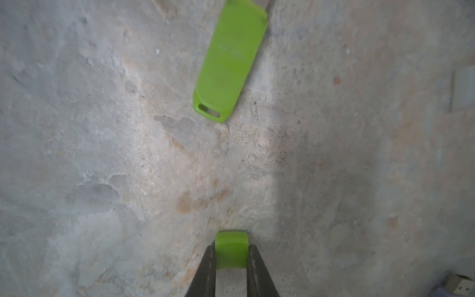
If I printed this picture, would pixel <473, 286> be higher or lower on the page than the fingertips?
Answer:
Pixel <473, 286> is lower in the picture.
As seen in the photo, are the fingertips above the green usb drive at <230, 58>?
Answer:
No.
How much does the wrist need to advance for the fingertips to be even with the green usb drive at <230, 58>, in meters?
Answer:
Still 0.017 m.
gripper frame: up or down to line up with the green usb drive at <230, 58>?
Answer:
Move up.
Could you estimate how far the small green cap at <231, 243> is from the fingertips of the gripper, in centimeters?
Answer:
Close to 1.2 cm.
